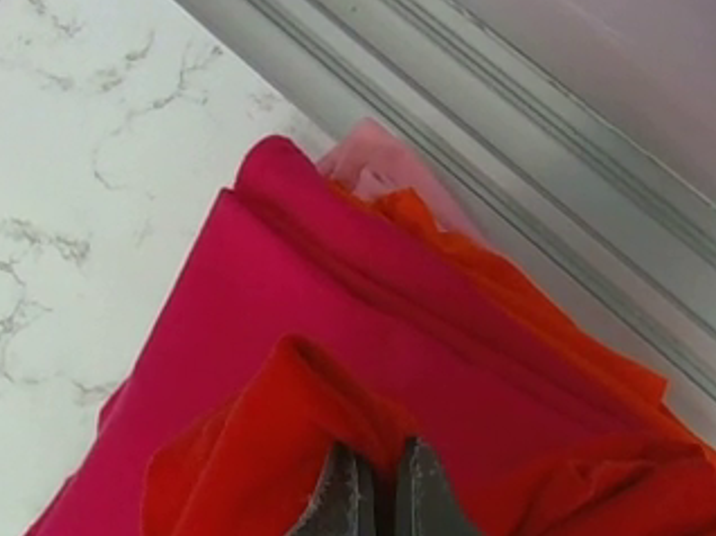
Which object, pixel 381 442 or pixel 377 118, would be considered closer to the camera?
pixel 381 442

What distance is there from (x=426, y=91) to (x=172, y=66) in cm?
12.3

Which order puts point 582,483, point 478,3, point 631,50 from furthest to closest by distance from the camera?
point 478,3
point 631,50
point 582,483

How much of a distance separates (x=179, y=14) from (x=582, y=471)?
286 mm

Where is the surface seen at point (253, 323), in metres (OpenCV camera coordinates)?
(-0.040, 0.022, 0.344)

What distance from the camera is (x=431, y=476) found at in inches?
4.84

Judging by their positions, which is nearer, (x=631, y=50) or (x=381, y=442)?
(x=381, y=442)

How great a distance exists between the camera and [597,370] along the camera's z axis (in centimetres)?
31.5

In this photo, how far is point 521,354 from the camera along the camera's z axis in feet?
1.025

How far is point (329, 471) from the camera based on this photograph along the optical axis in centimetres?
12.5

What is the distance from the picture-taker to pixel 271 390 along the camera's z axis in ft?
0.471

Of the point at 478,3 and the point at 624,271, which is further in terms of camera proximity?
the point at 478,3

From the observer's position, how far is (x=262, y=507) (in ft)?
0.492

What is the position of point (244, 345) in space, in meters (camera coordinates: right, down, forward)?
(-0.044, 0.031, 0.345)

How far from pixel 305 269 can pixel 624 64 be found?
0.468 ft

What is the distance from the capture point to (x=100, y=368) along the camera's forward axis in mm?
445

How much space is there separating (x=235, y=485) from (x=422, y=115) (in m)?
0.280

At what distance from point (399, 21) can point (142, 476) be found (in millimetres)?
235

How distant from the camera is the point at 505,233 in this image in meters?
0.383

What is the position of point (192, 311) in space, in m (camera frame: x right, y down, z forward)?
(-0.066, 0.018, 0.355)

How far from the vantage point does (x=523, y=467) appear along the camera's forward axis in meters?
0.296

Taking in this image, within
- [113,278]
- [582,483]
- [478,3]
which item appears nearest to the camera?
[582,483]

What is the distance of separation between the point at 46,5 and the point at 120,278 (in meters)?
0.148
